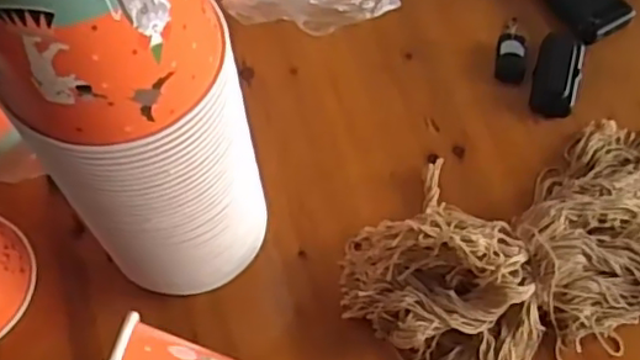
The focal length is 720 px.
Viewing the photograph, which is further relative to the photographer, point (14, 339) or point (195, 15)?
point (14, 339)

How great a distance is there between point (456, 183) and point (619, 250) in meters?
0.18

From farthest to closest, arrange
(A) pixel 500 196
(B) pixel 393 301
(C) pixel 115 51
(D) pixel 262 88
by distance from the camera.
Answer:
(D) pixel 262 88, (A) pixel 500 196, (B) pixel 393 301, (C) pixel 115 51

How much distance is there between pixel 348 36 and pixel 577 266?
0.39m

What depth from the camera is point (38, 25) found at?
15.94 inches

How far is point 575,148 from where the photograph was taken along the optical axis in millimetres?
791

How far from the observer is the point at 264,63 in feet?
2.87

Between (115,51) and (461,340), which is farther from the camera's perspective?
(461,340)

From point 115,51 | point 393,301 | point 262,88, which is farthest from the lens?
point 262,88

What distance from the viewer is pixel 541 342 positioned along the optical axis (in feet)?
2.26

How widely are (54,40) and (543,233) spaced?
483mm

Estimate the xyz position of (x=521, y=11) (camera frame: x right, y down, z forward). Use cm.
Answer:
(24.5, -20.4, 88.0)

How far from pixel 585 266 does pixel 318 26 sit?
1.382 feet

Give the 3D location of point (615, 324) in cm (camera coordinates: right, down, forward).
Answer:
(29.6, 14.4, 69.5)

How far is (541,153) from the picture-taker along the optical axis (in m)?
0.80

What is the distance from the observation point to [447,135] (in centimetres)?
81.6

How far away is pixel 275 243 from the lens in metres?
0.76

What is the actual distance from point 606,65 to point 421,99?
229mm

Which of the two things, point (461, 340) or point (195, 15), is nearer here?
point (195, 15)

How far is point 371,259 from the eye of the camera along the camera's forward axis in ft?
2.35

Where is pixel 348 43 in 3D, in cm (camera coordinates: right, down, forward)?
(3.5, -16.1, 87.5)

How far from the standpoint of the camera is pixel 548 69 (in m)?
0.84

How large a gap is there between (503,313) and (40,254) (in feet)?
1.56
